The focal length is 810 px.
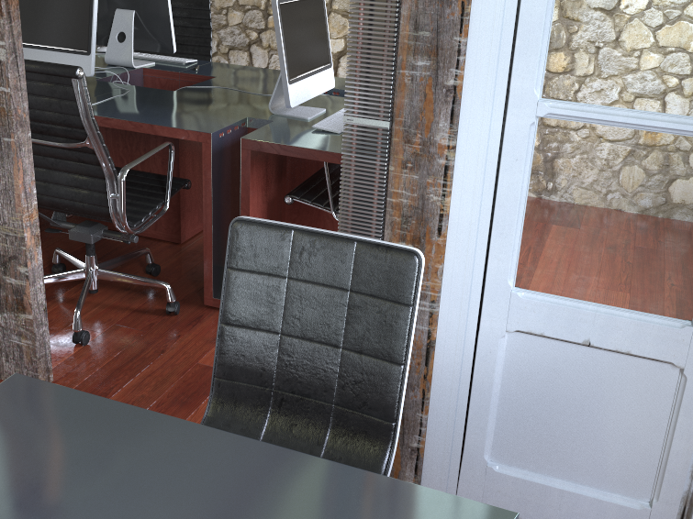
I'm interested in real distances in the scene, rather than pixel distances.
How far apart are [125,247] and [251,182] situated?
107 cm

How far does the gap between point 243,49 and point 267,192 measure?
2247 millimetres

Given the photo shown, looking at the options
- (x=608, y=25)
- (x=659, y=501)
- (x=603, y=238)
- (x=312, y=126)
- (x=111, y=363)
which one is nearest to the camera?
(x=608, y=25)

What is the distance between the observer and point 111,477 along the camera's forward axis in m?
1.34

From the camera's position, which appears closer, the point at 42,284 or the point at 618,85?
the point at 618,85

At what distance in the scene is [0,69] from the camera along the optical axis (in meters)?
2.29

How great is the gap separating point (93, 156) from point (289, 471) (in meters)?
1.80

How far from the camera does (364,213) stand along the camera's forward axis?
196 cm

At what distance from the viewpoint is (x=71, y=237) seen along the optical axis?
3.13 meters

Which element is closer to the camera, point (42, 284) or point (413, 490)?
point (413, 490)

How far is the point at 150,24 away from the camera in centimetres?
405

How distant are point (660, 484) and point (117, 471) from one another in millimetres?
1292

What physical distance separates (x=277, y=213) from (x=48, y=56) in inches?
49.5

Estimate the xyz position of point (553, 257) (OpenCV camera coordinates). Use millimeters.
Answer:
(471, -6, 1855)

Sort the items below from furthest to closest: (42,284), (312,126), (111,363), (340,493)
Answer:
1. (312,126)
2. (111,363)
3. (42,284)
4. (340,493)

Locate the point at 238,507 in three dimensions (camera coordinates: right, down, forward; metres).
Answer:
(-0.17, 0.39, 1.29)

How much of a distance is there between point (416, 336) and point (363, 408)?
384 mm

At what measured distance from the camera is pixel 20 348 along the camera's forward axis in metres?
2.67

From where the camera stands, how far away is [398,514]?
129 cm

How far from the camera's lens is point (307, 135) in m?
3.07

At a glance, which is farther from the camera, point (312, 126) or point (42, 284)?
point (312, 126)

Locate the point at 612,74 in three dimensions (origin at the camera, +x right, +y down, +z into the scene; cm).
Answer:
(55, -38, 167)

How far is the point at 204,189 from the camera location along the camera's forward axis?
3.13 meters
